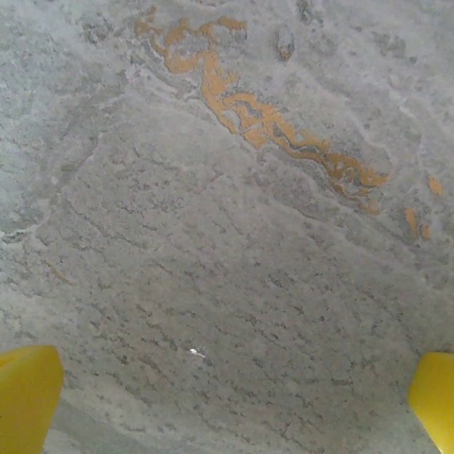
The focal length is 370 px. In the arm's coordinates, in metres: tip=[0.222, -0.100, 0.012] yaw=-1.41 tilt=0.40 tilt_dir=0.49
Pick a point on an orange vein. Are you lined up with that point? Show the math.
Orange vein: at (252, 114)
Spot straight below the gripper: (245, 361)
Gap right in the picture ≈ 0.002 m
Gap up in the picture ≈ 0.061 m
Picture right, in the arm's axes = (cos(yaw), sin(yaw)) = (cos(-1.41), sin(-1.41)) = (0.160, -0.987)
Picture up, in the arm's axes = (-sin(yaw), cos(yaw)) = (0.987, 0.160)
Move = gap right * picture right + gap up * picture up = 0.002 * (0.160, -0.987) + 0.061 * (0.987, 0.160) = (0.061, 0.008) m
New position = tip + move = (0.222, -0.100) + (0.061, 0.008) = (0.283, -0.092) m
Distance to move = sqrt(0.061^2 + 0.008^2) = 0.062 m
Lined up (within 0.02 m)? 0.062 >= 0.02, so no
